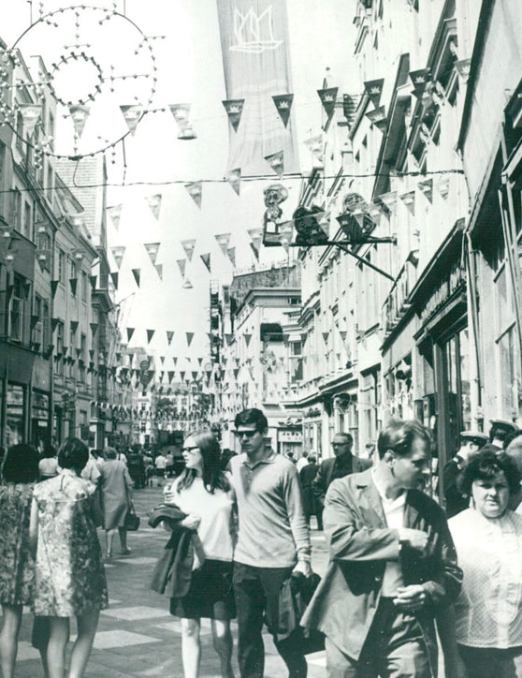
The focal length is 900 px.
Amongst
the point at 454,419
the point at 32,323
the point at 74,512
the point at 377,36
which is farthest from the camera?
the point at 377,36

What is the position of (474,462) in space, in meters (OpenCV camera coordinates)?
(0.99, 0.57, 4.25)

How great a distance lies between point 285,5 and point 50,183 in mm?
3255

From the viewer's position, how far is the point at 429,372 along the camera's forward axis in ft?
51.4

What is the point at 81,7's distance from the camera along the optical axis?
6332 mm

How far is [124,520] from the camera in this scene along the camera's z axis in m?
11.2

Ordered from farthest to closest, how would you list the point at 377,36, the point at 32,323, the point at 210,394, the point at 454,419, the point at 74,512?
the point at 210,394 → the point at 377,36 → the point at 454,419 → the point at 32,323 → the point at 74,512

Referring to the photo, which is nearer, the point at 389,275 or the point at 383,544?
the point at 383,544

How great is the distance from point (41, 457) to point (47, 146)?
3562 millimetres

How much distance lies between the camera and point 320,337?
31632mm

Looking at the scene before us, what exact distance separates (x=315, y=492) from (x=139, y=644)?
345 inches

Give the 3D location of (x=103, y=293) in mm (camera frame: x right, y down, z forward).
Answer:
(-2350, -676, 13326)

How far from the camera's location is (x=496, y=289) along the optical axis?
9953 millimetres

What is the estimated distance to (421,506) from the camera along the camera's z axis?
13.6 ft

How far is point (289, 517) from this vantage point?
578 cm

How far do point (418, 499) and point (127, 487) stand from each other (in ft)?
28.1

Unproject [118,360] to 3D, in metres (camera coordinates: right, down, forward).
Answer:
(-3.72, 0.55, 23.39)

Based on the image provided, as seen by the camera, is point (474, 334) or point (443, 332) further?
point (443, 332)

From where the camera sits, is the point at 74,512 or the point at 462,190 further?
the point at 462,190

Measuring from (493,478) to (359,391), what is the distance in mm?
20719

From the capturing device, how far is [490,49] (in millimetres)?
8966

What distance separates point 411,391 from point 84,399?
7982 millimetres

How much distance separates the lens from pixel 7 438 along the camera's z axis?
7.82 meters
